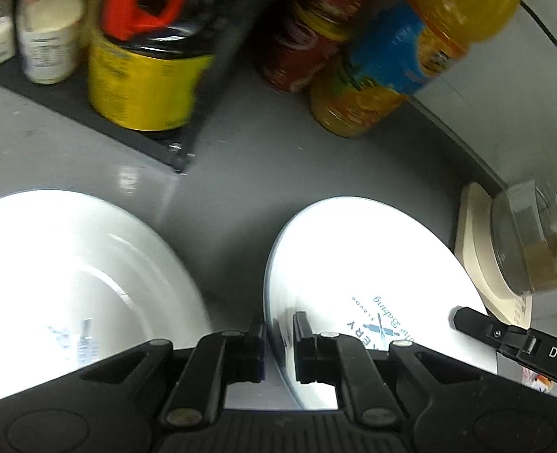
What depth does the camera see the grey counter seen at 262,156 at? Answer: 30.0 cm
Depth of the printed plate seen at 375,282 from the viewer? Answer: 20.3 cm
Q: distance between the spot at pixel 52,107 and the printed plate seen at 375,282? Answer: 28.2 cm
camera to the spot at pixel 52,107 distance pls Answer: 21.7 cm
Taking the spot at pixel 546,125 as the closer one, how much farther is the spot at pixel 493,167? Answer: 10.2 cm
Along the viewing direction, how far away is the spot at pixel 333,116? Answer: 32.6 cm
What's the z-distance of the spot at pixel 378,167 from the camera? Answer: 36.6 cm
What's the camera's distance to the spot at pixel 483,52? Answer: 28.0 cm
